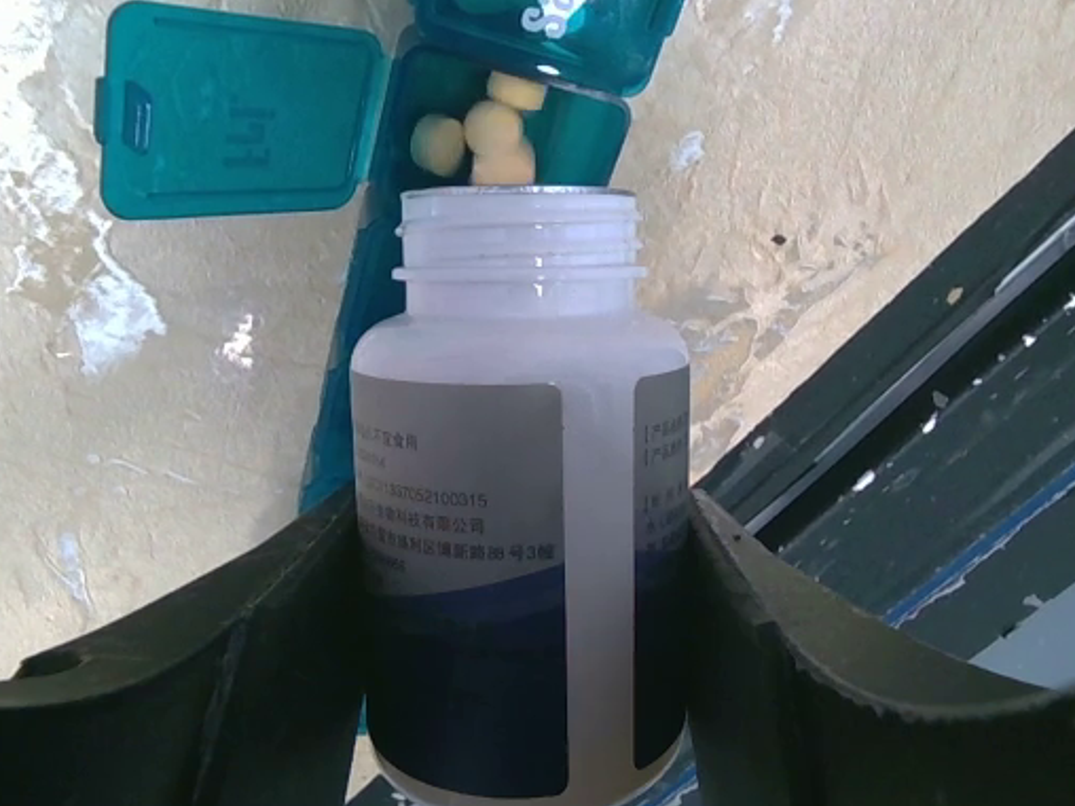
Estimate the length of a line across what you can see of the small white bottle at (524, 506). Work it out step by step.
Actual span ≈ 4.5 cm
Edge pixels: (358, 506), (686, 506)
Apparent span = 686 − 358 = 328 px
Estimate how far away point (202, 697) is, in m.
0.066
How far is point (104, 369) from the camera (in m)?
0.164
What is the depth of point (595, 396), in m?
0.104
